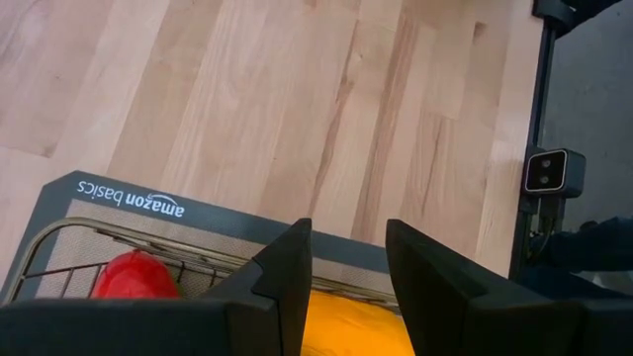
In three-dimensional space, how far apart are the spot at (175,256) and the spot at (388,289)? 20.5 cm
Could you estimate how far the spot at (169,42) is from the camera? 31.2 cm
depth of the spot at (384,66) 35.2 cm
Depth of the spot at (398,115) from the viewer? 34.7 cm
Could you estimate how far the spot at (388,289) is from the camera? 32.0 cm
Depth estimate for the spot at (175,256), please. 28.8 cm
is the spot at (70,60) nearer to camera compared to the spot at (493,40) yes
